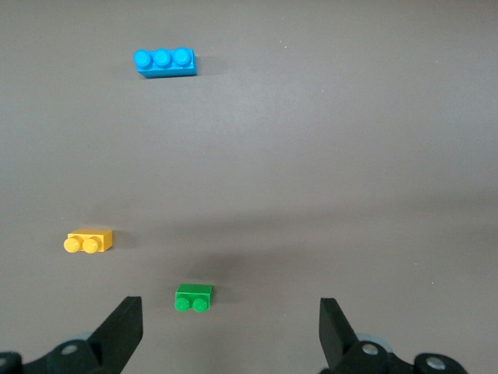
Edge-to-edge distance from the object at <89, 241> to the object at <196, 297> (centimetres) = 14
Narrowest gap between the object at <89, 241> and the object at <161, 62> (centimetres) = 28
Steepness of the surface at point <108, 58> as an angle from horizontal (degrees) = 0
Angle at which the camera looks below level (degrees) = 83
